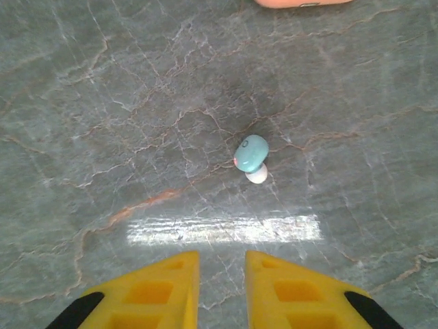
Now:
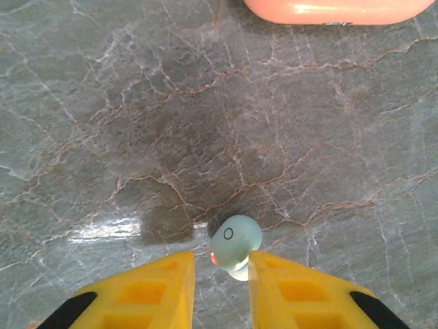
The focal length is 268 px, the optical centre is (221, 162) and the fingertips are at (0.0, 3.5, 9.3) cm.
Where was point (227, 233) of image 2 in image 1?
[244, 143]
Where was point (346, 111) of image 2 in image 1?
[328, 64]
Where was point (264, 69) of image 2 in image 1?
[269, 39]
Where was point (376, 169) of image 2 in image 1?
[356, 107]
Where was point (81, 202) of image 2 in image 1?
[158, 126]
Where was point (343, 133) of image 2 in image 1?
[328, 80]
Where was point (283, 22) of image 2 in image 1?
[276, 6]
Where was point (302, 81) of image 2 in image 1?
[295, 45]
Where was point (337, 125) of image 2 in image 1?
[322, 74]
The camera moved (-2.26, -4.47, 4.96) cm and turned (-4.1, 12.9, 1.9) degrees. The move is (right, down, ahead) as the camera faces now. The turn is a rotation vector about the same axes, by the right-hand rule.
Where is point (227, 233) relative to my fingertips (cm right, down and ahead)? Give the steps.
Same point in image 1: (244, 143)
Lens distortion: small
Without the rotation = (244, 143) rotated by (4.1, -12.9, -1.9) degrees = (182, 124)
Parallax in y = 124 − 233 = -109 px
Pixels from centre = 124 − 162 = -38 px
Depth = (focal length × move down − pixels from centre × move ahead) ÷ parallax = (268 × (-4.47) − (-38) × 4.96) ÷ (-109) = (-1197.96 − (-188.48)) ÷ (-109) = -1009.48 ÷ (-109) = 9.3 cm
Right of the camera = (x − centre x) × depth ÷ focal length = (227 − 221) × 9.3 ÷ 268 = 0.2 cm
Down from the camera = (y − centre y) × depth ÷ focal length = (233 − 162) × 9.3 ÷ 268 = 2.5 cm
Offset = (right, down, depth) − fingertips = (0.2, 2.5, 9.3) − (0.0, 3.5, 9.3) = (0.2, -1.0, 0.0) cm
Between the fingers? yes
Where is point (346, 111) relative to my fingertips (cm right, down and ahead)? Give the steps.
Same point in image 1: (328, 64)
Lens distortion: small
Without the rotation = (328, 64) rotated by (4.1, -12.9, -1.9) degrees = (261, 46)
Parallax in x = 261 − 346 = -85 px
Pixels from centre = 261 − 221 = 40 px
Depth = (focal length × move right − pixels from centre × move ahead) ÷ parallax = (268 × (-2.26) − 40 × 4.96) ÷ (-85) = (-605.68 − 198.4) ÷ (-85) = -804.08 ÷ (-85) = 9.5 cm
Right of the camera = (x − centre x) × depth ÷ focal length = (346 − 221) × 9.5 ÷ 268 = 4.4 cm
Down from the camera = (y − centre y) × depth ÷ focal length = (111 − 162) × 9.5 ÷ 268 = -1.8 cm
Offset = (right, down, depth) − fingertips = (4.4, -1.8, 9.5) − (0.0, 3.5, 9.3) = (4.4, -5.3, 0.2) cm
Between the fingers? no
